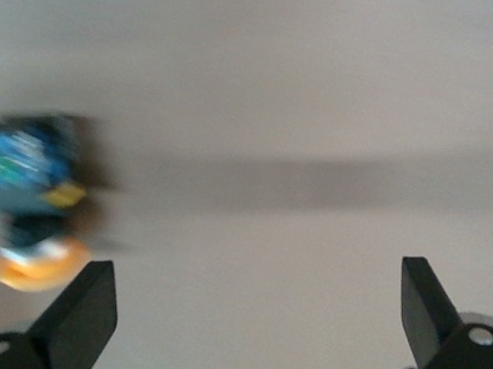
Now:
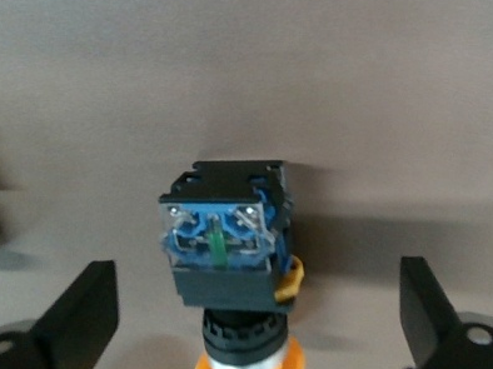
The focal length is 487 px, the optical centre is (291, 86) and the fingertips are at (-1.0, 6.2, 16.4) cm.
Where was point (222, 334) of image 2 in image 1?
[16, 233]
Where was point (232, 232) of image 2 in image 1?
[18, 159]
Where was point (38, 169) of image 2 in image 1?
out of view
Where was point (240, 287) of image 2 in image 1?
[26, 197]
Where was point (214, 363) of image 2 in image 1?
[12, 255]
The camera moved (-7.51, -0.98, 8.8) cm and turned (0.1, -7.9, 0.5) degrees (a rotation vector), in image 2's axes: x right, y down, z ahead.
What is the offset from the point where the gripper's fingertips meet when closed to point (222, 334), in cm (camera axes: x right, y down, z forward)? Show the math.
Same point in image 1: (16, 233)
Lens distortion: small
Corrected for the turn = (16, 233) rotated by (-0.1, 7.9, -0.5) degrees = (100, 227)
Disparity in x = 100 - 222 = -122 px
Pixels from centre = 100 - 291 = -191 px
Depth = (focal length * move right - pixels from centre * move ahead) / disparity = (487 * (-7.51) - (-191) * 8.8) / (-122) = (-3657.37 - (-1680.8)) / (-122) = -1976.57 / (-122) = 16.2 cm
Right of the camera = (x - centre x) * depth / focal length = (222 - 291) * 16.2 / 487 = -2.3 cm
Down from the camera = (y - centre y) * depth / focal length = (334 - 86) * 16.2 / 487 = 8.2 cm
From the fingertips = (right, down, depth) - fingertips = (-2.3, 8.2, 16.2) - (-1.0, 6.2, 16.4) = (-1.3, 2.0, -0.2) cm
Would closing now pinch that exact spot? no
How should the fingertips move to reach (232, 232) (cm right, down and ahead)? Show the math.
Same point in image 1: (18, 159)
Lens distortion: small
Corrected for the turn = (18, 159) rotated by (-0.1, 7.9, -0.5) degrees = (101, 157)
Disparity in x = 101 - 232 = -131 px
Pixels from centre = 101 - 291 = -190 px
Depth = (focal length * move right - pixels from centre * move ahead) / disparity = (487 * (-7.51) - (-190) * 8.8) / (-131) = (-3657.37 - (-1672)) / (-131) = -1985.37 / (-131) = 15.2 cm
Right of the camera = (x - centre x) * depth / focal length = (232 - 291) * 15.2 / 487 = -1.8 cm
Down from the camera = (y - centre y) * depth / focal length = (232 - 86) * 15.2 / 487 = 4.6 cm
From the fingertips = (right, down, depth) - fingertips = (-1.8, 4.6, 15.2) - (-1.0, 6.2, 16.4) = (-0.8, -1.6, -1.2) cm
Would closing now pinch that exact spot? maybe
